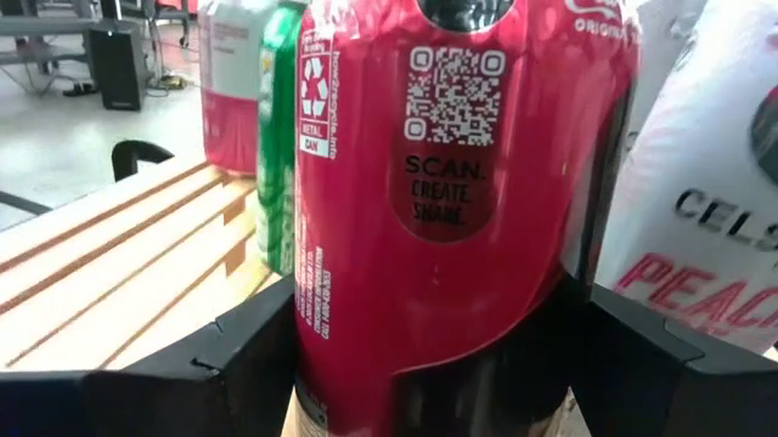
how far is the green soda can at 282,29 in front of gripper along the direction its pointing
5.8cm

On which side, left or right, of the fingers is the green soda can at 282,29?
left

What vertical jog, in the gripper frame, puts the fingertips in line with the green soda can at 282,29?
7.2cm up

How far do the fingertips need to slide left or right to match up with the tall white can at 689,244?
6.6cm right

